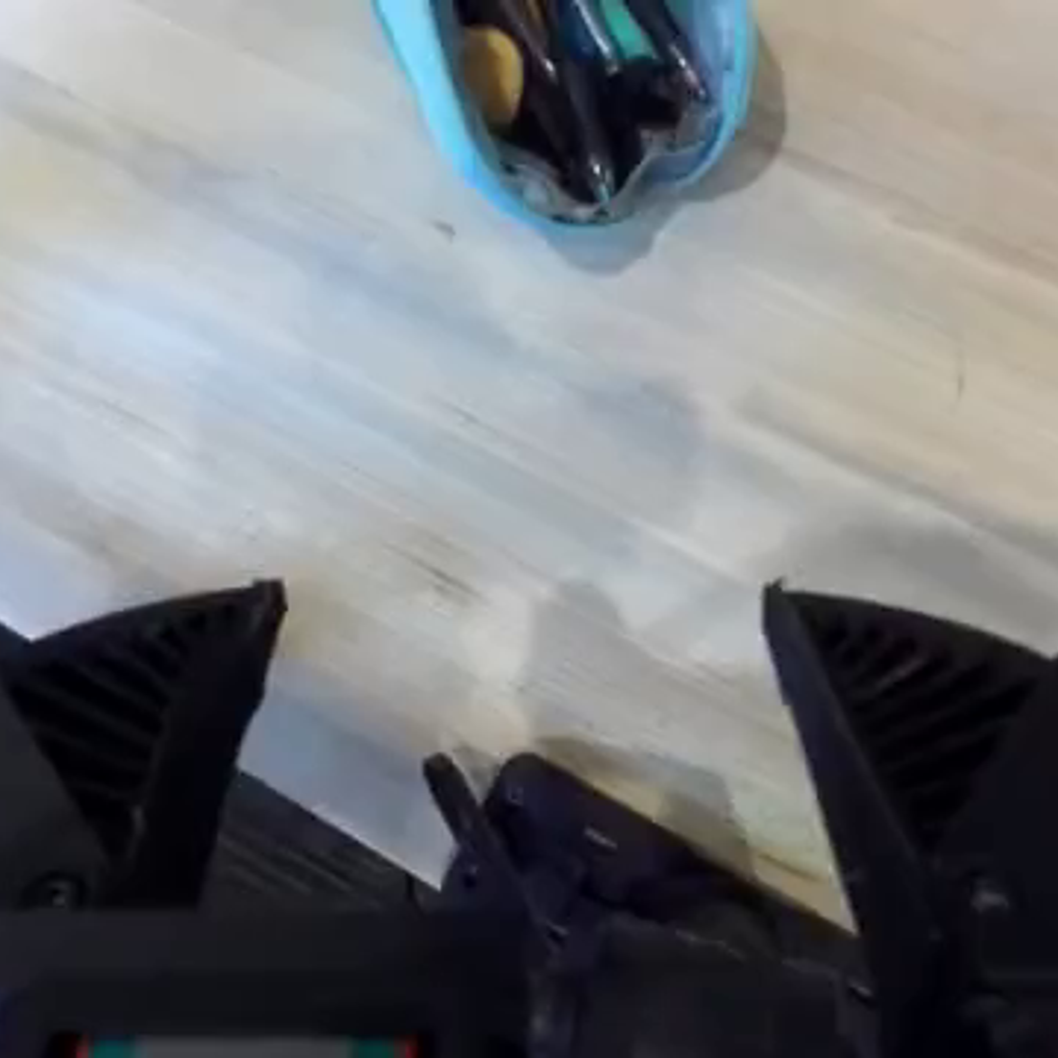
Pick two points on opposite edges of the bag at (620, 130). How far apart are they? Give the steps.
Physical size ≈ 10.1 cm
Opposite edges: (430, 130), (739, 130)
Size in the image = 739 - 430 = 309 px
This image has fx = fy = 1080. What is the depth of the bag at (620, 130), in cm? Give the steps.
Depth = focal length · physical size / size in the image = 1080 · 10.1 / 309 = 35.3 cm
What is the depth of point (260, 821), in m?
1.319
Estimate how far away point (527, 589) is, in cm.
42.4
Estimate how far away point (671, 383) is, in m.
0.410
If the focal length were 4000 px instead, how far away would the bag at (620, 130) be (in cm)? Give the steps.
Depth = focal length · physical size / size in the image = 4000 · 10.1 / 309 = 130.7 cm
